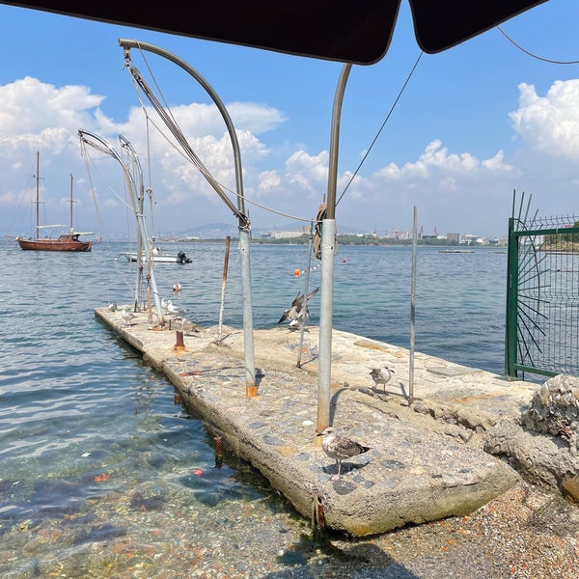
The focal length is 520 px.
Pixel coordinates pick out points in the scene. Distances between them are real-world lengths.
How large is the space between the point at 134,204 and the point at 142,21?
48.3 ft

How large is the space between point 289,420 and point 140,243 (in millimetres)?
11846

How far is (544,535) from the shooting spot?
4.70m

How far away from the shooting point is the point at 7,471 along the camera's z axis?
269 inches

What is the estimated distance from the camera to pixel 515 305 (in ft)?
31.3

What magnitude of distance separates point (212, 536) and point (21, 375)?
896 centimetres

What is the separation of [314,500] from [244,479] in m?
1.58

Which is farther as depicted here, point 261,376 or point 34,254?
point 34,254

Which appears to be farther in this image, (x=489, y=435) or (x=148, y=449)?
(x=148, y=449)

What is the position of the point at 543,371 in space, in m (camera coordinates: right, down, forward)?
(4.26, 1.37, 8.67)

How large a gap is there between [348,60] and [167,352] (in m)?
10.7

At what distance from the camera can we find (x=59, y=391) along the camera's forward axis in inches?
430

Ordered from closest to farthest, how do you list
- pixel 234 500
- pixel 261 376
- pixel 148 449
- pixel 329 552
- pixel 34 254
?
pixel 329 552 < pixel 234 500 < pixel 148 449 < pixel 261 376 < pixel 34 254

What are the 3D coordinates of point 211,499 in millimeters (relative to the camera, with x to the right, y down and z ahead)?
(-888, 2400, 5922)

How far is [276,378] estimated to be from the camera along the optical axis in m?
9.34

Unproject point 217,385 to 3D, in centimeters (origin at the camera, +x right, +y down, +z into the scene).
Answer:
(-124, 166, 896)

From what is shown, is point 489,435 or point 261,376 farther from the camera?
point 261,376

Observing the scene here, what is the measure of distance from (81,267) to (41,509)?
167 ft

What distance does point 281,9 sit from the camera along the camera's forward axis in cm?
197

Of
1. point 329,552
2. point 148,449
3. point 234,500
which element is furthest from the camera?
point 148,449

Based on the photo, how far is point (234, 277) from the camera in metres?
43.1

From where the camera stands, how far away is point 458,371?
10.2m

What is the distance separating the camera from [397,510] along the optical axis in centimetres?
491
